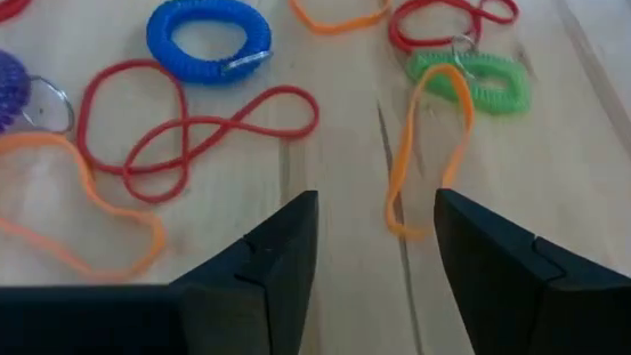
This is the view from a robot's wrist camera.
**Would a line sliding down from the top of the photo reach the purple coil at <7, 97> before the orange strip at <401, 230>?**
yes

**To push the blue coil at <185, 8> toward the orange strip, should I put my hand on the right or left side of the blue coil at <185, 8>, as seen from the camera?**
left

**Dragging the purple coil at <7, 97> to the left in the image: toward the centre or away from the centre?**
away from the centre

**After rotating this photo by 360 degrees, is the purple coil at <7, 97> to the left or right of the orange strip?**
left

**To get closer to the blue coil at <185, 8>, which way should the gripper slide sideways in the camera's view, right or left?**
left

